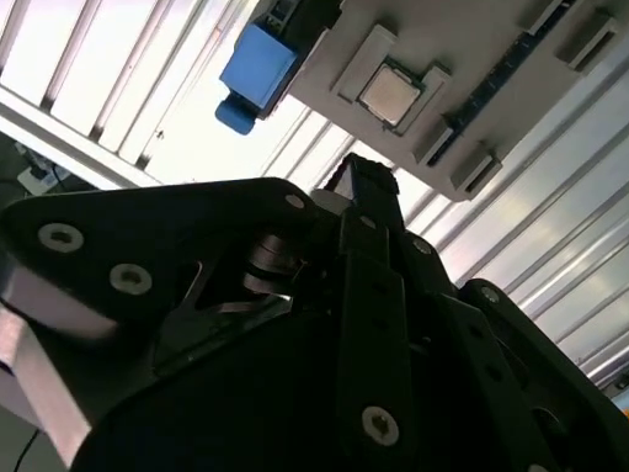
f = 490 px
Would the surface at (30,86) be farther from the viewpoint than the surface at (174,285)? yep
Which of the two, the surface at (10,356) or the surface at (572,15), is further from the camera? the surface at (572,15)
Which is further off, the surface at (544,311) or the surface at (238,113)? the surface at (544,311)
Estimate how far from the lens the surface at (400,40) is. 31.8 cm
